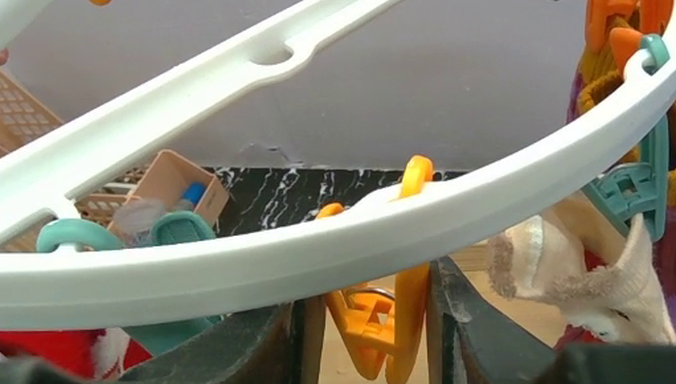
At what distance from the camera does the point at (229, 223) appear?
79.7 centimeters
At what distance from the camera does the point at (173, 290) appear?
10.0 centimeters
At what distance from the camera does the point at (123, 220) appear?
72.0 centimeters
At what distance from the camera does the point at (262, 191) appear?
81.8 centimeters
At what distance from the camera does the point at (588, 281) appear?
16.8 centimeters
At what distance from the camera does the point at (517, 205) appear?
11.0 centimeters
